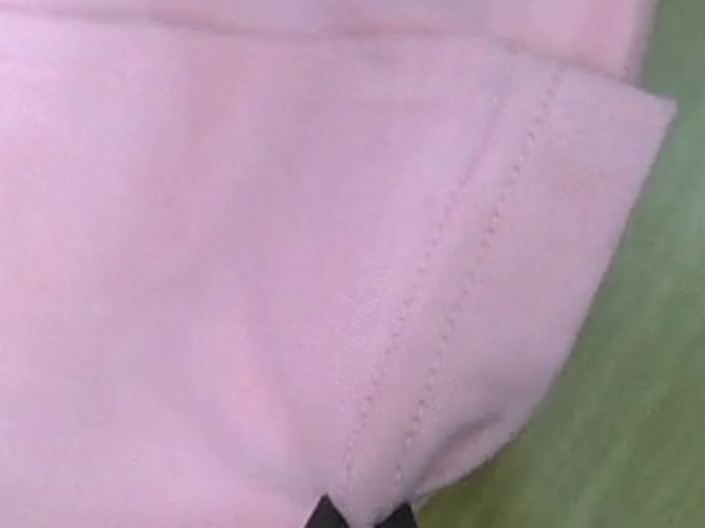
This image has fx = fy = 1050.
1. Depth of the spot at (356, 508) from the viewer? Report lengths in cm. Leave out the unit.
13.7
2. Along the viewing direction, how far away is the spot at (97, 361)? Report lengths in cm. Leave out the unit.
17.7
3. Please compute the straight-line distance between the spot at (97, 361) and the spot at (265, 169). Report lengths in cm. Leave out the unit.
4.3
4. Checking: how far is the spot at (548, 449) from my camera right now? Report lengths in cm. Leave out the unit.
17.9
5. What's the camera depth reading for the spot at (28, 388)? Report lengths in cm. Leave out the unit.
17.8
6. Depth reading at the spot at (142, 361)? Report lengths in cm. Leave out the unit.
17.7
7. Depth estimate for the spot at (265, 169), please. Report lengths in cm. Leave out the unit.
17.3
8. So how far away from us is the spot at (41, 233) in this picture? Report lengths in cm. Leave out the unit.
17.7
